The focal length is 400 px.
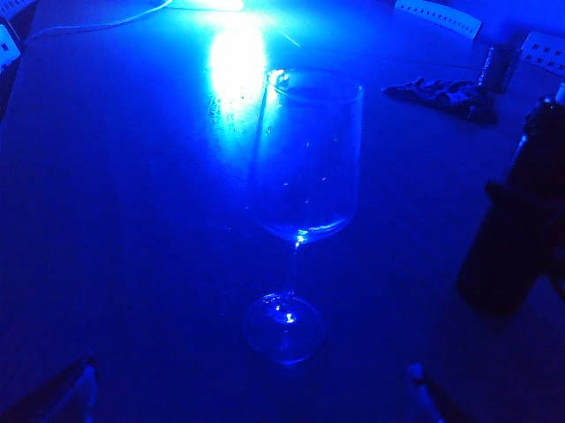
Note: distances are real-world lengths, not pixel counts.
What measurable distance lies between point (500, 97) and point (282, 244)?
30.02 inches

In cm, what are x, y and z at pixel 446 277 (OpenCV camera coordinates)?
(17.0, 7.1, 43.8)

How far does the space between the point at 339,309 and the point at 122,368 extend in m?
0.196

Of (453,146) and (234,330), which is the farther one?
(453,146)

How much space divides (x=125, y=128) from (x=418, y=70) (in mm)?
769

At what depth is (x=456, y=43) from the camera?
1.355 meters

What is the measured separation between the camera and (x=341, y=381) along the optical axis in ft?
1.078

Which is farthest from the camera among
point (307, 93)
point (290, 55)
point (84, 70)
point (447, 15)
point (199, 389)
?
point (447, 15)

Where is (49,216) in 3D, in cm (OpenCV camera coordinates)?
(-27.7, 0.4, 46.5)

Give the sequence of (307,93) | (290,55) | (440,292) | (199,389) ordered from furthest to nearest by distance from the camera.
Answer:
1. (290,55)
2. (440,292)
3. (199,389)
4. (307,93)

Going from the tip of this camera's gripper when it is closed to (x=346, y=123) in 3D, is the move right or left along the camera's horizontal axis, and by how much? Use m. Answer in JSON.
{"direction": "right", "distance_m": 0.042}

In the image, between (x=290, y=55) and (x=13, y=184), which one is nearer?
(x=13, y=184)

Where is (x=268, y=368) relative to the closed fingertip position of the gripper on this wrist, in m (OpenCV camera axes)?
(-0.008, 0.092, 0.237)

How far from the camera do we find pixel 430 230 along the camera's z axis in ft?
1.652

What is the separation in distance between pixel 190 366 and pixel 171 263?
124 millimetres

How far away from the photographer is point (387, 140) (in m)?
0.703

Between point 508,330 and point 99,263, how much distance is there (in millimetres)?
409

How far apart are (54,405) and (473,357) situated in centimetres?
36.0

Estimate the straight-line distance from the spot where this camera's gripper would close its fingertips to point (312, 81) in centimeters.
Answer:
18.8

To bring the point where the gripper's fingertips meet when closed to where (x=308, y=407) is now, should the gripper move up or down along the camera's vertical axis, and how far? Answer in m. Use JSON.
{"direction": "down", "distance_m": 0.112}

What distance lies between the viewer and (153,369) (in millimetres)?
324

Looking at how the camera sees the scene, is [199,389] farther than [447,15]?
No

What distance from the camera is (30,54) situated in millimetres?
910

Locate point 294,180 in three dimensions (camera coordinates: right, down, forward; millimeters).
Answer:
(3, -20, 242)

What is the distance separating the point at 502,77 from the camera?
3.151ft

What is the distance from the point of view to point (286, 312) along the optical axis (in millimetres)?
377

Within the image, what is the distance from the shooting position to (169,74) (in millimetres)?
878
